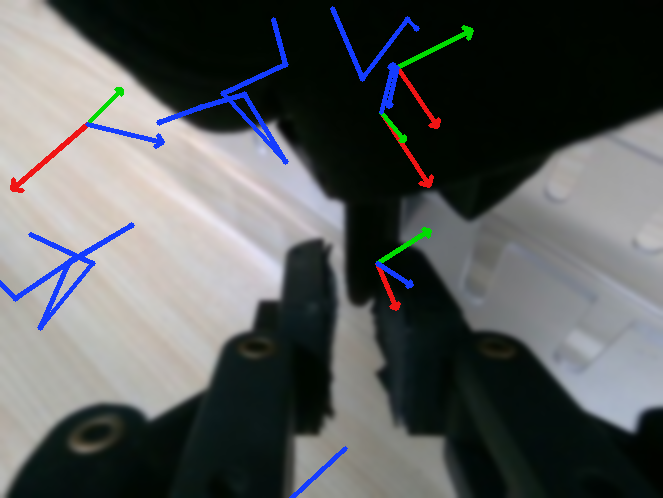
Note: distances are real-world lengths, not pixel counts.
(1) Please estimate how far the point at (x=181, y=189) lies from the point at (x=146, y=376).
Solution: 4.0 in
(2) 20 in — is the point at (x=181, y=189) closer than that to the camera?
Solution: yes
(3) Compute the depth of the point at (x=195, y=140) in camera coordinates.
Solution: 10.2 in
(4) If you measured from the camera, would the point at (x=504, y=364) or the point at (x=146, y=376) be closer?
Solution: the point at (x=504, y=364)
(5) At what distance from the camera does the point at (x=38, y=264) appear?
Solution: 8.5 in
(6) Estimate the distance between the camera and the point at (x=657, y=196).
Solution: 6.5 in
